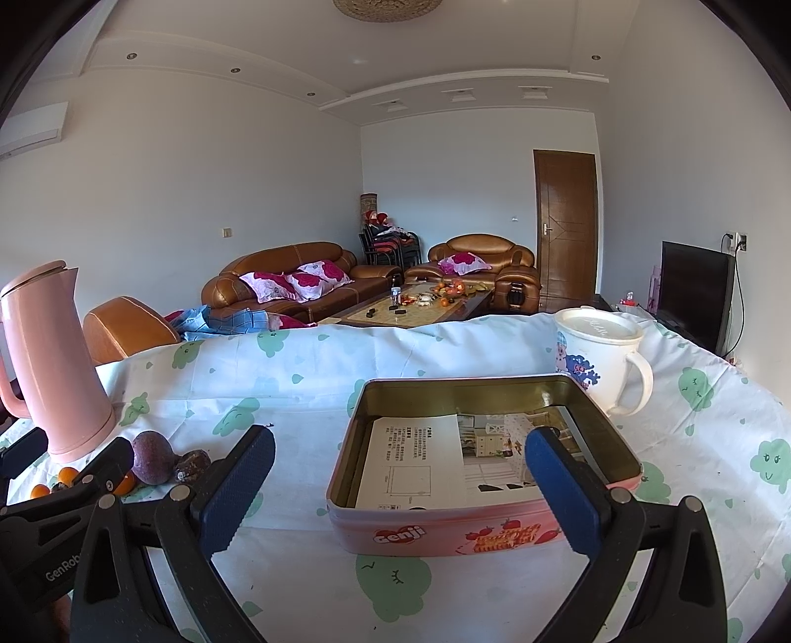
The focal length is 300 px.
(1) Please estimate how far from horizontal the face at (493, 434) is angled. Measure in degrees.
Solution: 2°
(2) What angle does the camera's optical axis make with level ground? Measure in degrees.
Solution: 18°
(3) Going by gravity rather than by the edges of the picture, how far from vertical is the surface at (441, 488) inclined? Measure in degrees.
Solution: 88°
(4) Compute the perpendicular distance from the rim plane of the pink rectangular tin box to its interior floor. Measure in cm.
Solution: 4.6cm
